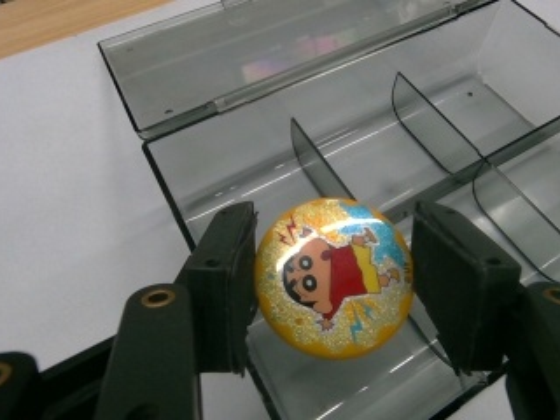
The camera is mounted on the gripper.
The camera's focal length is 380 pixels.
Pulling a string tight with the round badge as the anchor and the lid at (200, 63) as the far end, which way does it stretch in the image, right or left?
left

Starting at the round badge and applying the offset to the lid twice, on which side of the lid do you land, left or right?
left

